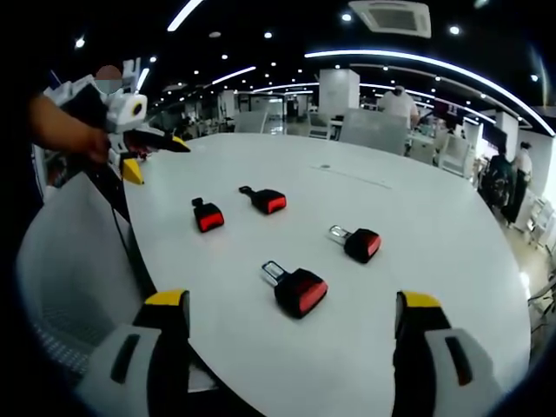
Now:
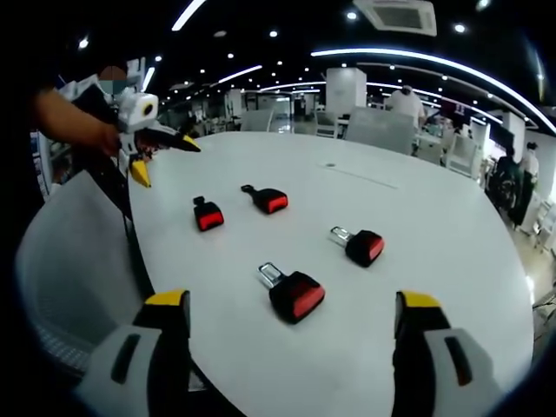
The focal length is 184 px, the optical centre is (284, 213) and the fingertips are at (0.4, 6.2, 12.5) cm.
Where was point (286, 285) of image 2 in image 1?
[289, 282]
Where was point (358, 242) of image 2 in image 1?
[356, 240]
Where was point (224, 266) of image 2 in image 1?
[226, 265]
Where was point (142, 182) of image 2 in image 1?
[136, 181]
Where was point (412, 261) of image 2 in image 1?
[408, 258]
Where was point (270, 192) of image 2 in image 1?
[268, 193]
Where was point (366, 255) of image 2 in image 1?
[364, 252]
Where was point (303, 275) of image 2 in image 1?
[306, 272]
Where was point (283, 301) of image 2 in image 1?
[288, 297]
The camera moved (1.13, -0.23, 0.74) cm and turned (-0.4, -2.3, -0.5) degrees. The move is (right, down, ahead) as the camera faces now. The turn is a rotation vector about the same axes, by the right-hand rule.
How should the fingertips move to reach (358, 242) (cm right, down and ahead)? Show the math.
Match in image 1: (356, 240)
Lens distortion: small
Without the rotation = (356, 240) rotated by (0.4, 2.3, 0.5) degrees = (364, 240)
Disparity in x = 364 − 358 = 6 px, too small to triangulate
Depth by eye ≈ 23.8 cm
Right of the camera ≈ 10.3 cm
Down from the camera ≈ 4.1 cm
From the fingertips = (right, down, depth) − fingertips = (10.3, 4.1, 23.8) − (0.4, 6.2, 12.5) = (9.9, -2.1, 11.3) cm
Would closing now pinch that exact spot? no
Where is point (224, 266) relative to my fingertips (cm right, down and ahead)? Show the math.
Match in image 1: (226, 265)
Lens distortion: small
Without the rotation = (226, 265) rotated by (0.4, 2.3, 0.5) degrees = (234, 263)
Disparity in x = 234 − 224 = 10 px
Pixels from centre = 234 − 284 = -50 px
Depth = (focal length × move right − pixels from centre × move ahead) ÷ disparity = (184 × 1.13 − (-50) × 0.74) ÷ 10 = (207.92 − (-37)) ÷ 10 = 244.92 ÷ 10 = 24.5 cm
Right of the camera ≈ -8.5 cm
Down from the camera ≈ 7.6 cm
From the fingertips = (right, down, depth) − fingertips = (-8.5, 7.6, 24.5) − (0.4, 6.2, 12.5) = (-8.9, 1.4, 12.0) cm
Would closing now pinch that exact spot? no
